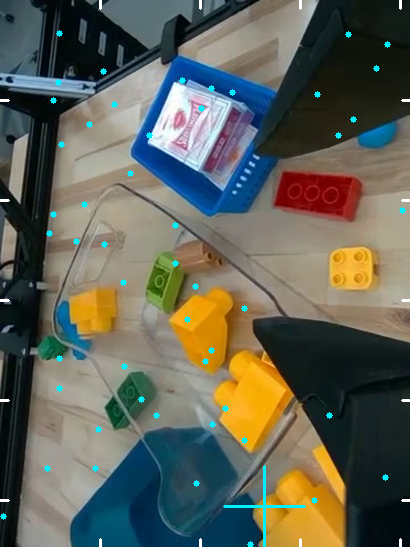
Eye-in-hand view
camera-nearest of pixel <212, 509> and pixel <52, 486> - Pixel <212, 509>
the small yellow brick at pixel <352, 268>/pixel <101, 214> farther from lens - Pixel <101, 214>
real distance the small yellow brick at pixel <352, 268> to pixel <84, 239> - 403 millimetres
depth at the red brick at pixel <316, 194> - 299 millimetres
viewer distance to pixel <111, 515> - 418 millimetres
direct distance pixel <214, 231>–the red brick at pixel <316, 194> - 124 millimetres
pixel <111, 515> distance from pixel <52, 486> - 173 millimetres
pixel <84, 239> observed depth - 551 millimetres
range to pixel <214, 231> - 391 millimetres
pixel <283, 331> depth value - 88 millimetres
